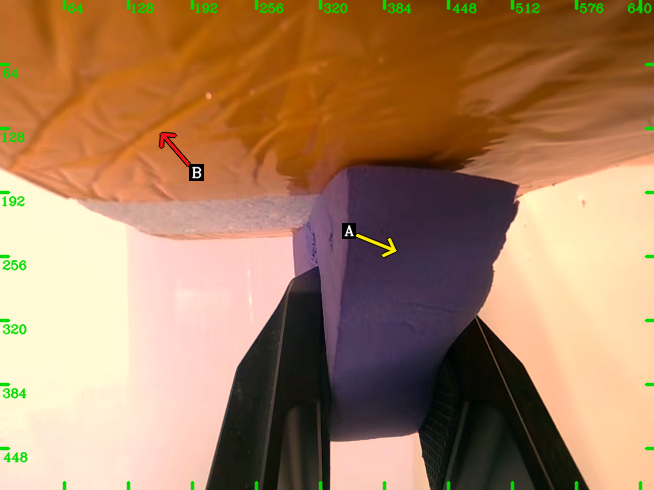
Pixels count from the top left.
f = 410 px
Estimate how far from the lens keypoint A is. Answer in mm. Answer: 57 mm
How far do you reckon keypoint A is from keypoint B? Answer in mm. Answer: 34 mm
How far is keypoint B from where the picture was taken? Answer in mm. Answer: 51 mm
